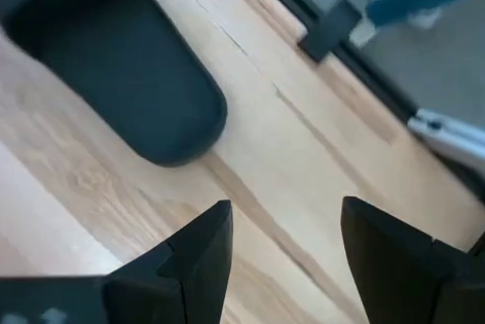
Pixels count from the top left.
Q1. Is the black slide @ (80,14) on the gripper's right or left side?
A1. left

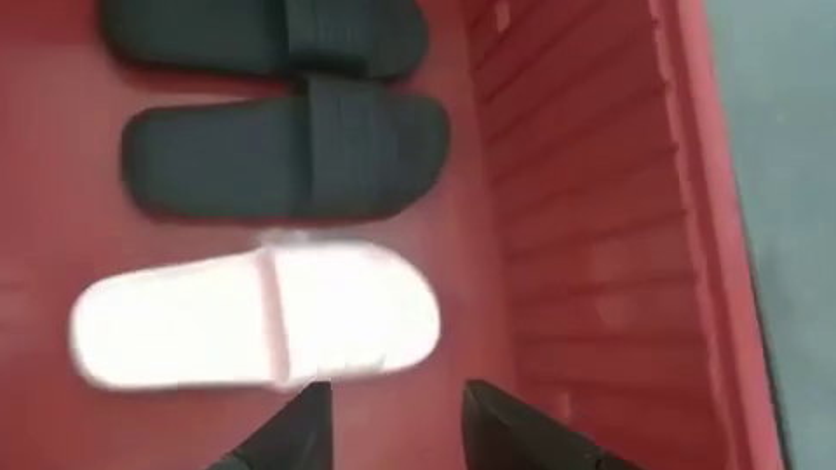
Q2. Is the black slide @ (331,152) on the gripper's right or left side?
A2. left

